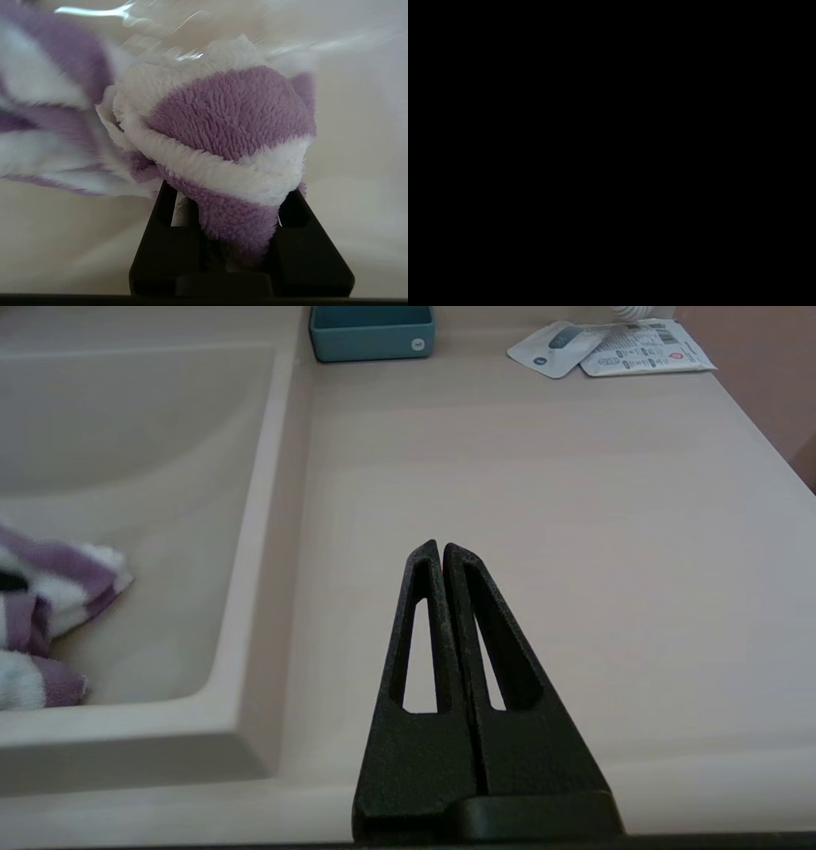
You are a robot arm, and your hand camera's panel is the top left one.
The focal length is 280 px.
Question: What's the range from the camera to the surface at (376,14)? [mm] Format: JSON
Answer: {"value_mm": 192}

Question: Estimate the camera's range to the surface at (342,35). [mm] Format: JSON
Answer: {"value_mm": 199}

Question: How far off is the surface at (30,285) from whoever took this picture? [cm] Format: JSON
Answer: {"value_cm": 17.7}

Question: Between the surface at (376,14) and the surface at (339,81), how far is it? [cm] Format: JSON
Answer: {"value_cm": 4.8}

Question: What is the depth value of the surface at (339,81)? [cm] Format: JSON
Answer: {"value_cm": 20.6}

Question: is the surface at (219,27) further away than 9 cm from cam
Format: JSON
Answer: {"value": true}

